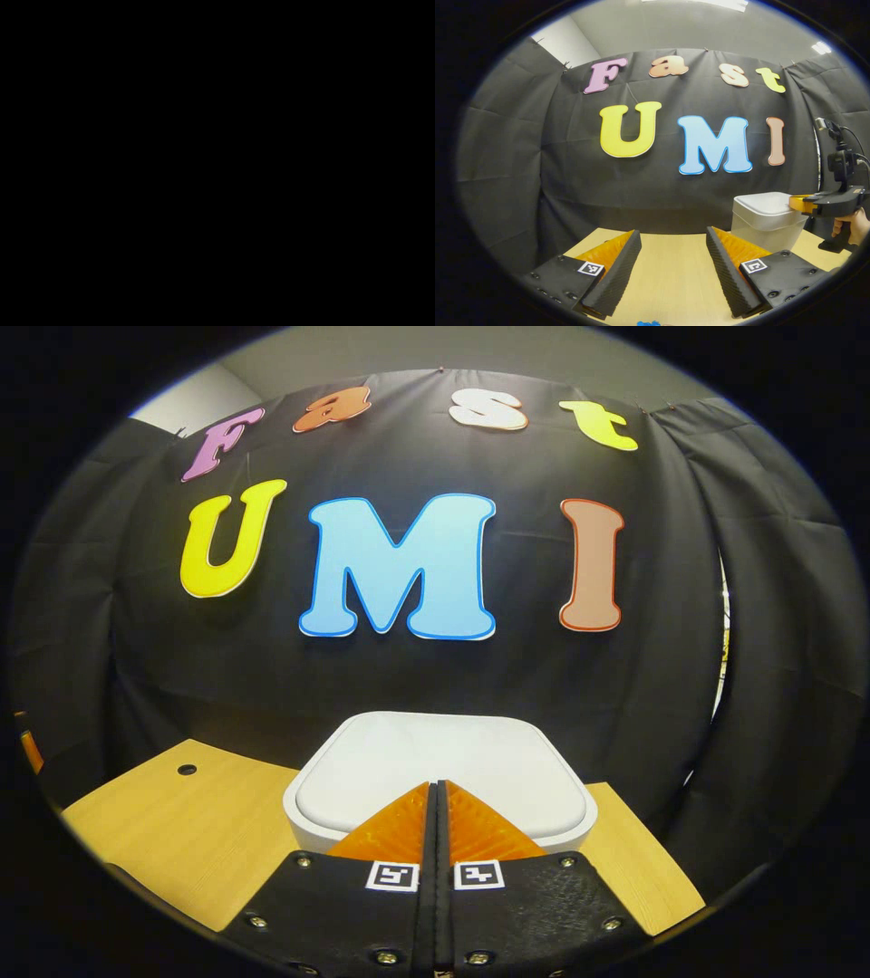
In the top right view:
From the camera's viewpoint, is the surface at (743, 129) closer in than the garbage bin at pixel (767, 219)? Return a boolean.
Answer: false
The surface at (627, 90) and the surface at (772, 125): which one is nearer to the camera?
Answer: the surface at (772, 125)
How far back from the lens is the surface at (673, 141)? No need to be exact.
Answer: 651 millimetres
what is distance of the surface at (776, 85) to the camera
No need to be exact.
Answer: 482 millimetres
